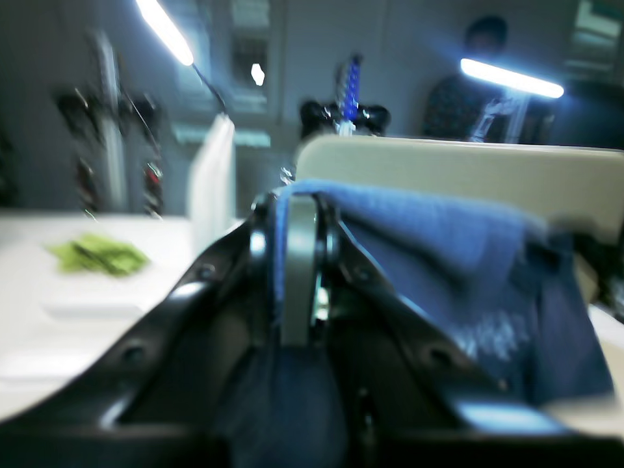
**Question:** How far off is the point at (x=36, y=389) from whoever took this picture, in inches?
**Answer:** Its depth is about 22.1 inches.

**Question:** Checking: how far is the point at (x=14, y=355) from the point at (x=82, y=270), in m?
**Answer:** They're about 0.342 meters apart.

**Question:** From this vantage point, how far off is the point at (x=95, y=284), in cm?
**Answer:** The camera is 88.9 centimeters from the point at (x=95, y=284).

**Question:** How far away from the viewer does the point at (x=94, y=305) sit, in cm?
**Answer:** Estimated at 78.9 centimeters.

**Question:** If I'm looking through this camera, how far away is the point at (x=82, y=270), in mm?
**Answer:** About 942 millimeters.

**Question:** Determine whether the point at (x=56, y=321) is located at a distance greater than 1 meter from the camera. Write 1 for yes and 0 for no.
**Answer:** 0

